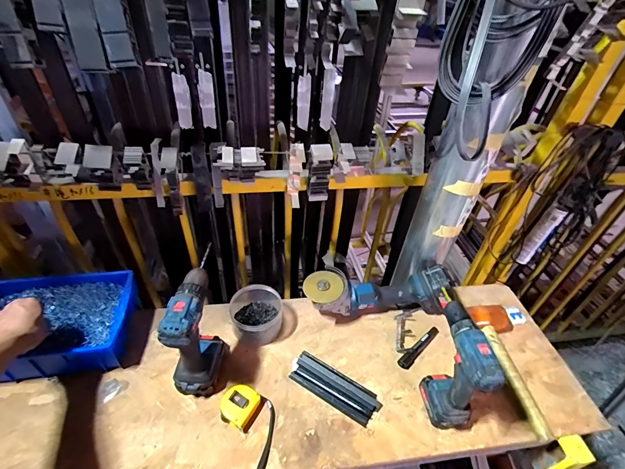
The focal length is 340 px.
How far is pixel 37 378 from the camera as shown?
68.6 centimetres

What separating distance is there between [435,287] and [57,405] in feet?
2.638

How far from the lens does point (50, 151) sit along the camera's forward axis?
0.675m

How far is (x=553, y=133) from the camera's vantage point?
2.994ft

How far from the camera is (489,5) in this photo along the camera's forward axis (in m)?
0.437

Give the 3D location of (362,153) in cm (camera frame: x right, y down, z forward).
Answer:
(11.5, -18.6, 78.1)

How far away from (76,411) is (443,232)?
83.1cm

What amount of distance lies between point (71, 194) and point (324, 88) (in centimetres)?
65.9

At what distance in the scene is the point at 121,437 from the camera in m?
0.608

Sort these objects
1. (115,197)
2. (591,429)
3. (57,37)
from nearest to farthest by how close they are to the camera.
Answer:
(57,37) → (591,429) → (115,197)

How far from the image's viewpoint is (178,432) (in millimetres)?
617

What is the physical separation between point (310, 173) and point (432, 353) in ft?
1.627

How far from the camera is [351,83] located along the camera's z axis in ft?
2.971

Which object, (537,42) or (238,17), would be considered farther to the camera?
(238,17)

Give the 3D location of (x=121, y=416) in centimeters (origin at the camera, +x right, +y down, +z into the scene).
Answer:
(-36.0, 34.2, 63.7)

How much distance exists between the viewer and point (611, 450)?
56.22 inches

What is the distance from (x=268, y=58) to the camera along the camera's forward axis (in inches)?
32.47

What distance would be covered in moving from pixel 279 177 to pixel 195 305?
1.228 ft

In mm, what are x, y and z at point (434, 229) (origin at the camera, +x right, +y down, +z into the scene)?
(285, -11, 790)

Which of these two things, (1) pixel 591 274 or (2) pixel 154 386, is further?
(1) pixel 591 274

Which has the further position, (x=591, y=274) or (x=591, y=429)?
(x=591, y=274)

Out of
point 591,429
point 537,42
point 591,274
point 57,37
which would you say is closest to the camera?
point 537,42

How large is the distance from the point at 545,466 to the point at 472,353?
15.28 inches
